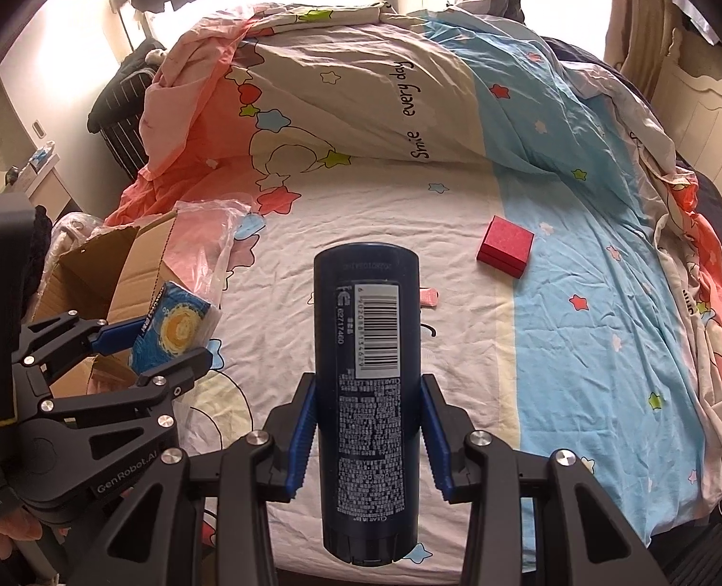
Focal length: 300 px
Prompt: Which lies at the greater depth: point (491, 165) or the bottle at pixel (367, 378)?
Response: point (491, 165)

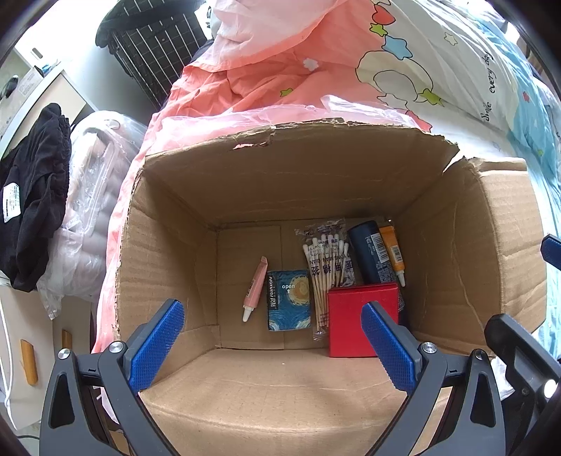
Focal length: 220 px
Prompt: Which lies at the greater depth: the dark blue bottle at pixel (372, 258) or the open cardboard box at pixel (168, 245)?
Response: dark blue bottle

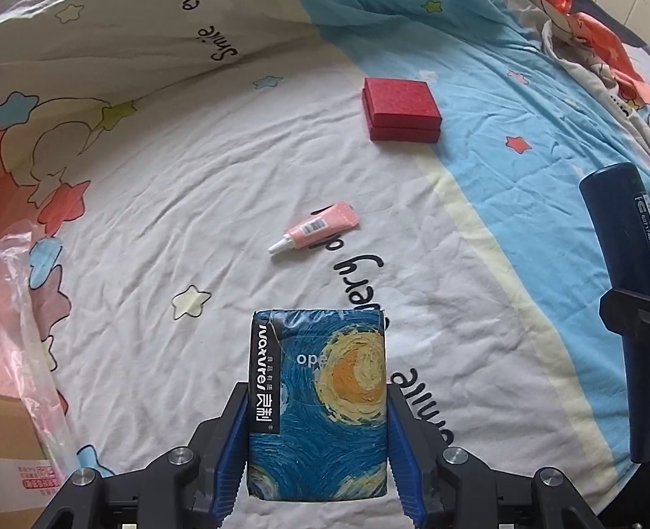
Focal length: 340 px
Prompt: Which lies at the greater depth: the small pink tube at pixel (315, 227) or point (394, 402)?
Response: small pink tube at pixel (315, 227)

